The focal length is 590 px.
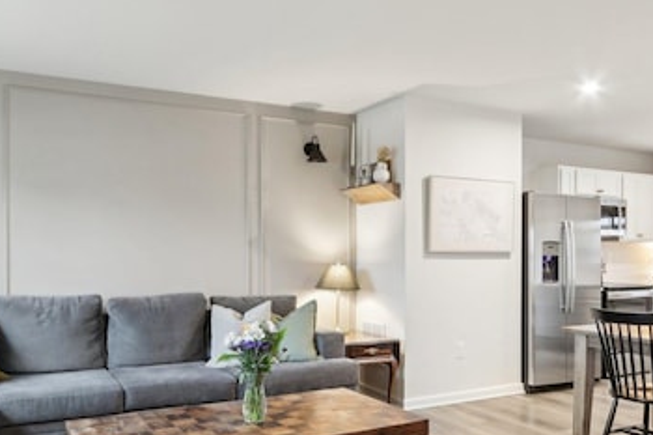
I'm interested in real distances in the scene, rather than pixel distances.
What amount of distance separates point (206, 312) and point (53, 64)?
2.03 meters

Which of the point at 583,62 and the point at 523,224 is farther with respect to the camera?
the point at 523,224

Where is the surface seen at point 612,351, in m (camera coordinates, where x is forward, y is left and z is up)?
(3.38, -1.64, -0.77)

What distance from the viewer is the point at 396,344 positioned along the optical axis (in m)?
4.68

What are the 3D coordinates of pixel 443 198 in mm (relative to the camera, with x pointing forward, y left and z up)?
(4949, -963, 144)

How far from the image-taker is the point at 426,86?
4641mm

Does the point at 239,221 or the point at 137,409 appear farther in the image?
the point at 239,221

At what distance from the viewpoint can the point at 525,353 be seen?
534 centimetres

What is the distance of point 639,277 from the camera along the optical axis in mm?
7325

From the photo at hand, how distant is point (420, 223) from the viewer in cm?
488

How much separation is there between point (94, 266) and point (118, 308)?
0.46 metres

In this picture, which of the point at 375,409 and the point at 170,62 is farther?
the point at 170,62

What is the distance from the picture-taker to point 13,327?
3.79 metres

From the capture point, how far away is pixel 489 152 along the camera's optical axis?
17.3ft

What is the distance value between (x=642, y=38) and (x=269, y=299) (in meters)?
3.09

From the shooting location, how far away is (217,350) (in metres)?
4.20

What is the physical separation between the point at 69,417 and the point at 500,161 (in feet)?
13.1

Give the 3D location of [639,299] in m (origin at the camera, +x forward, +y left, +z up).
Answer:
(6.06, -3.18, -0.85)

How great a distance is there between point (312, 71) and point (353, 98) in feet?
2.57

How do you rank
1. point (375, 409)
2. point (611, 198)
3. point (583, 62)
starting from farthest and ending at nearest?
point (611, 198) > point (583, 62) > point (375, 409)

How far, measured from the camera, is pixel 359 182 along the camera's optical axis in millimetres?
5255

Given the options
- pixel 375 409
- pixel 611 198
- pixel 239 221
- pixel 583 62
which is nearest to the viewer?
pixel 375 409

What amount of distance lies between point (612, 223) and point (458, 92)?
9.45 feet
